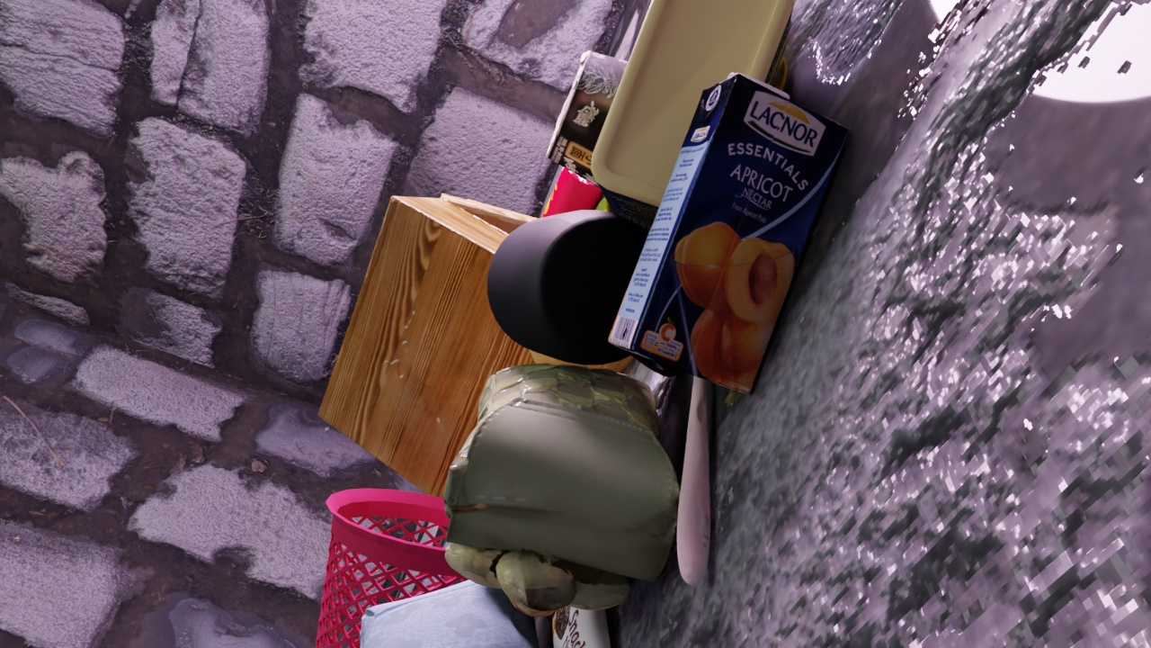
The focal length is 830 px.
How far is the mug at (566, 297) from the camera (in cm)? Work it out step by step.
Opposite edges: (487, 274), (633, 274)
True span ≈ 8.3 cm
Apparent span = 633 - 487 = 146 px
Depth = focal length × true span / apparent span = 830 × 8.3 / 146 = 47.2 cm
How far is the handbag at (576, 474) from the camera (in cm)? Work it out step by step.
Opposite edges: (549, 363), (549, 612)
True span ≈ 13.4 cm
Apparent span = 612 - 363 = 249 px
Depth = focal length × true span / apparent span = 830 × 13.4 / 249 = 44.7 cm
